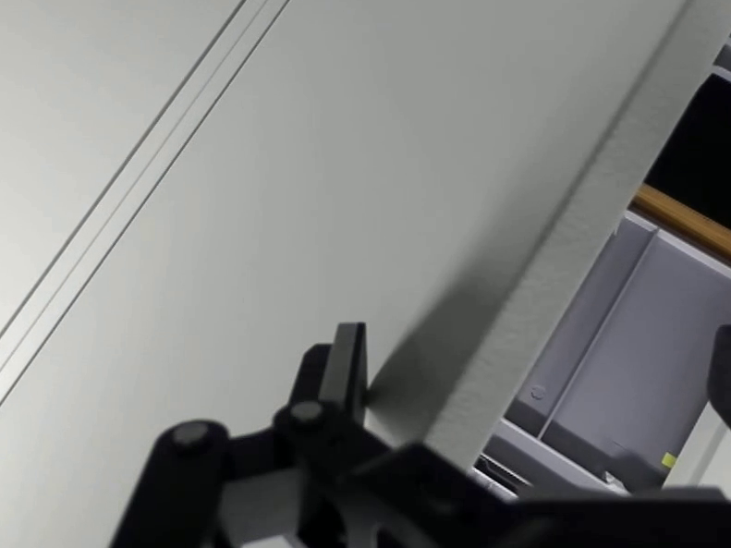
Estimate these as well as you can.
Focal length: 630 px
At what distance from the camera does point (49, 355) appear? Round it.
=> Maybe 27 inches.
What is the depth value of point (726, 294)? Round it.
=> About 26 inches from the camera.
Find the distance between point (150, 240) and the camera. Round it.
=> 27 inches.
From the camera, how far is point (211, 225)? Round it.
=> Roughly 27 inches from the viewpoint.
Camera distance of point (174, 116)? Round it.
=> It's 28 inches away.
Determine the distance from point (712, 232) to point (49, 355). Round it.
=> 28 inches or so.
So how far is point (174, 116) from point (726, 294)? Round it.
=> My estimate is 25 inches.
I need to know if point (176, 406) is closer than 10 inches to the camera. (Y/N)
=> N.
